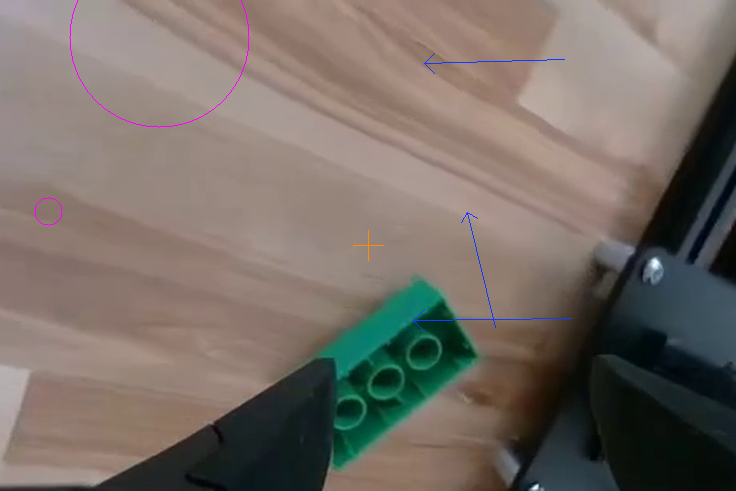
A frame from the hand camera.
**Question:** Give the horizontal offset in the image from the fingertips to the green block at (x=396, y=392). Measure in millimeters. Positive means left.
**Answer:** 19

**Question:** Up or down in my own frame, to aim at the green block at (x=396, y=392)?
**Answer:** down

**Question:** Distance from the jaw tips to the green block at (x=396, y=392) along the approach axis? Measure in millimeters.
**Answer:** 67

